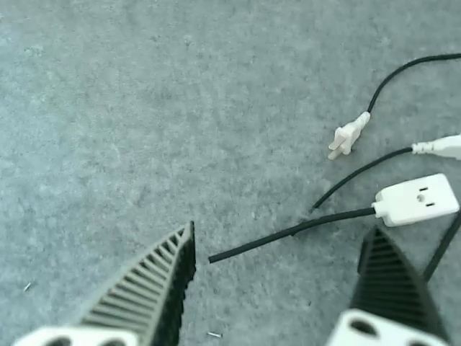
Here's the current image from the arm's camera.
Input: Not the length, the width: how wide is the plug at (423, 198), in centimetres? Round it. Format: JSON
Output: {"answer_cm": 3}
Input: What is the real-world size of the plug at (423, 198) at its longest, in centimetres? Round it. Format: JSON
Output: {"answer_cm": 6}
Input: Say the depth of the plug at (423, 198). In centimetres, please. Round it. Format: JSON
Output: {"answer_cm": 24}
